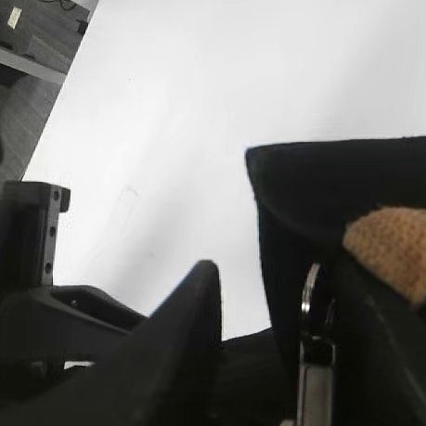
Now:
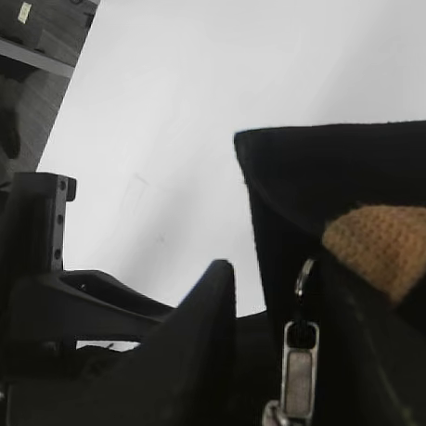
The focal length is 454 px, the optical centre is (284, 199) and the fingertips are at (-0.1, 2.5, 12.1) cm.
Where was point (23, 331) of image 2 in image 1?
[11, 354]
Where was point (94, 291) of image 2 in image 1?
[85, 308]
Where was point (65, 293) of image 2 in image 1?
[56, 310]
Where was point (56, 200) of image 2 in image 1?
[49, 210]
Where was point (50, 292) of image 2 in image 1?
[41, 309]
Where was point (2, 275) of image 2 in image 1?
out of view
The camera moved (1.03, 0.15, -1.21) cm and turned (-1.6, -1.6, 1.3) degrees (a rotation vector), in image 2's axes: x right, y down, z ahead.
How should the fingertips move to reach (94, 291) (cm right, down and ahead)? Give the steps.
Same point in image 1: (85, 308)
Lens distortion: small
With the camera's turn undone = (85, 308) rotated by (1.6, 1.6, -1.3) degrees = (103, 298)
Disparity in x = 103 − 94 = 9 px, too small to triangulate
Depth ≈ 20.1 cm
Right of the camera = (x − centre x) × depth / focal length = (94 − 284) × 20.1 / 454 = -8.4 cm
Down from the camera = (y − centre y) × depth / focal length = (291 − 199) × 20.1 / 454 = 4.1 cm
Offset = (right, down, depth) − fingertips = (-8.4, 4.1, 20.1) − (-0.1, 2.5, 12.1) = (-8.3, 1.6, 8.0) cm
Between the fingers? no
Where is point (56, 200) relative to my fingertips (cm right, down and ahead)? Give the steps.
Same point in image 1: (49, 210)
Lens distortion: small
With the camera's turn undone = (49, 210) rotated by (1.6, 1.6, -1.3) degrees = (65, 202)
Disparity in x = 65 − 56 = 9 px, too small to triangulate
Depth ≈ 21.8 cm
Right of the camera = (x − centre x) × depth / focal length = (56 − 284) × 21.8 / 454 = -10.9 cm
Down from the camera = (y − centre y) × depth / focal length = (200 − 199) × 21.8 / 454 = 0.0 cm
Offset = (right, down, depth) − fingertips = (-10.9, 0.0, 21.8) − (-0.1, 2.5, 12.1) = (-10.8, -2.5, 9.7) cm
Between the fingers? no
